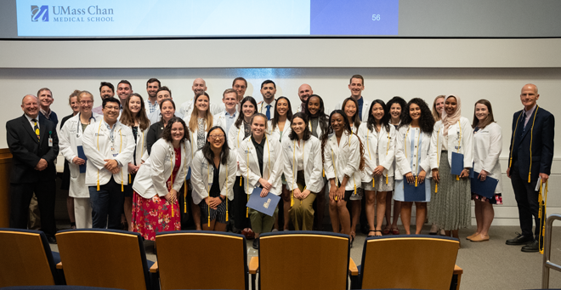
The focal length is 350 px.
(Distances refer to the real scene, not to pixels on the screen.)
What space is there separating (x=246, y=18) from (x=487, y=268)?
13.7 ft

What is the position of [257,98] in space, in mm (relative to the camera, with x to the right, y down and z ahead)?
(-340, -706, 5277)

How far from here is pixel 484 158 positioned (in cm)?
406

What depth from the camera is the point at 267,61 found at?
500 cm

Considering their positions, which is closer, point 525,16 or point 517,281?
point 517,281

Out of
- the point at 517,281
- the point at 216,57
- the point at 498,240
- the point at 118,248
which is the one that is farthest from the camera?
the point at 216,57

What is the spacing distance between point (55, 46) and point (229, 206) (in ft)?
12.1

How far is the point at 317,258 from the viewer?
169 cm

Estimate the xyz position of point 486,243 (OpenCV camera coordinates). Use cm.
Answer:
(239, 115, 406)

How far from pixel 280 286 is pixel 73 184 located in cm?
306

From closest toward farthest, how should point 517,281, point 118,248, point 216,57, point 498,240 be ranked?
point 118,248 < point 517,281 < point 498,240 < point 216,57

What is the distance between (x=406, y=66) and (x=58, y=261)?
4.61 meters

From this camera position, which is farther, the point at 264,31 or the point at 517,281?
the point at 264,31

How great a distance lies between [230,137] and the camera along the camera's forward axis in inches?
156

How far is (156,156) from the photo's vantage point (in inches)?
130

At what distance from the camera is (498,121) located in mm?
5168

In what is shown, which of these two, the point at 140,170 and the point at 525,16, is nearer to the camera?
the point at 140,170

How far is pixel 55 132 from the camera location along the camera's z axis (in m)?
4.02

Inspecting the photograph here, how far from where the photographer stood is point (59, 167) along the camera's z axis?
15.5 ft

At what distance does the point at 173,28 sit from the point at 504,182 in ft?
17.1

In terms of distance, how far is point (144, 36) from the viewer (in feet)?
16.3

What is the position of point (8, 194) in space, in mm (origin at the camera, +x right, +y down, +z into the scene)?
(-2975, 538, 3814)

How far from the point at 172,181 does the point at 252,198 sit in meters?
0.81
